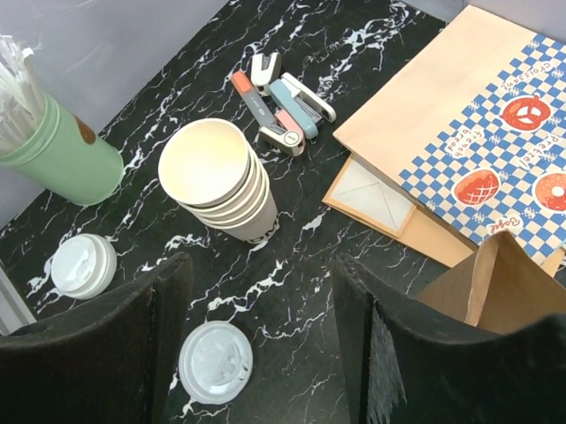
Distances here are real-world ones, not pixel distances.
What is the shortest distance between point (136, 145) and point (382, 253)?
408mm

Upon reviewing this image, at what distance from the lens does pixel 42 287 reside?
0.549m

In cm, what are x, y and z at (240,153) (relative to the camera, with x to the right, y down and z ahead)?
(-3.9, -5.3, 34.9)

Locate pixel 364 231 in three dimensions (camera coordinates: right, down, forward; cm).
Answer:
(10.2, 2.5, 47.8)

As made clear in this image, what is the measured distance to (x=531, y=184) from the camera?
16.70 inches

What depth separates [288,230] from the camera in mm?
500

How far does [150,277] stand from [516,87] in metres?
0.523

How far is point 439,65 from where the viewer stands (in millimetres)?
513

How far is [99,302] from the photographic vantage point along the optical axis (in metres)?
0.093

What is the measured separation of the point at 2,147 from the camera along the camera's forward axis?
0.424 metres

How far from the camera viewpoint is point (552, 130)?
0.445 m

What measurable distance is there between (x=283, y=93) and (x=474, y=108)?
0.819 feet

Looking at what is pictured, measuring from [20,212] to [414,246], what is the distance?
599 mm

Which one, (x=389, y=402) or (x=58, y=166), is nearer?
(x=389, y=402)

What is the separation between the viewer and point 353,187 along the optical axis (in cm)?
49.3

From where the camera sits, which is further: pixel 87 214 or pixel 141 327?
pixel 87 214

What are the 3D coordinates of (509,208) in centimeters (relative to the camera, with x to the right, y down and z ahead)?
(24.9, -0.3, 42.0)

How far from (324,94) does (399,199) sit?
0.645 ft

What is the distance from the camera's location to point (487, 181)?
1.451ft

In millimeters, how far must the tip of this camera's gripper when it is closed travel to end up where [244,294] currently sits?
346

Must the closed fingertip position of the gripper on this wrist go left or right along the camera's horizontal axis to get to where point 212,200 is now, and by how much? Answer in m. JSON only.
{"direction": "left", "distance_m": 0.053}

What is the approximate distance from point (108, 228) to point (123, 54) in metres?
0.288

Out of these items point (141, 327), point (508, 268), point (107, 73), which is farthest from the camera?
point (107, 73)

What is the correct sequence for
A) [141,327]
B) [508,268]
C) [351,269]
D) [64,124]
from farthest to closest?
[64,124] > [508,268] > [351,269] > [141,327]

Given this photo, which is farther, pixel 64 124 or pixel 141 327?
pixel 64 124

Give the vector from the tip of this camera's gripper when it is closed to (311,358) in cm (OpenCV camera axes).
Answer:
(4.2, 15.0, 29.1)

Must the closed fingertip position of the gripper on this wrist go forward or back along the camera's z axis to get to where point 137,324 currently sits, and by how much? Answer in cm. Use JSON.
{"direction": "back", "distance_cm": 5.9}
